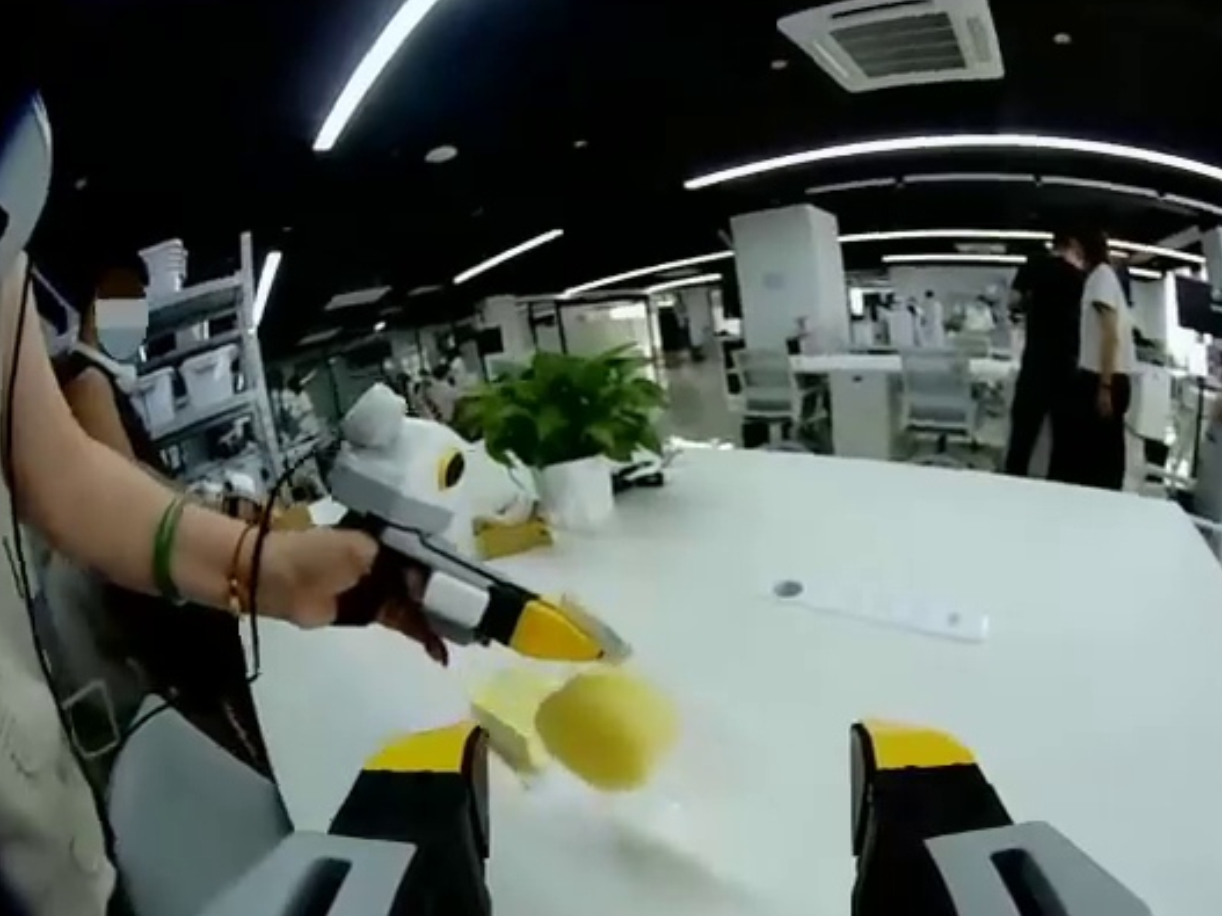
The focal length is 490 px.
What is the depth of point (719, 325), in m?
5.62
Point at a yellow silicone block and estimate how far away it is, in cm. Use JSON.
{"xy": [606, 722], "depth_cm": 24.9}
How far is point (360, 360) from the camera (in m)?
5.02
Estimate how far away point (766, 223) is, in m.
4.97
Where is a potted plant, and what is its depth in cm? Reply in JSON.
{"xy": [569, 413], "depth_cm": 79.8}
